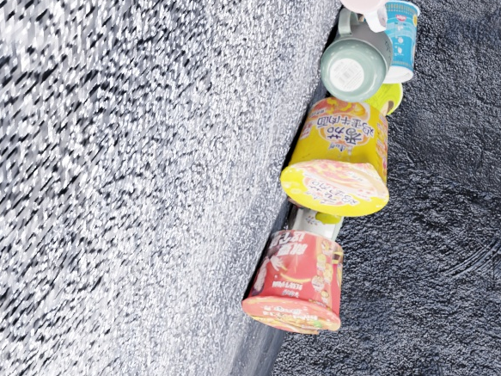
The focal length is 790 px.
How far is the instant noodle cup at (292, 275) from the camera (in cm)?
110.2
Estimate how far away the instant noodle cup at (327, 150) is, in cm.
101.6
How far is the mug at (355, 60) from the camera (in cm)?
99.9
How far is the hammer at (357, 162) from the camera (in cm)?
133.0
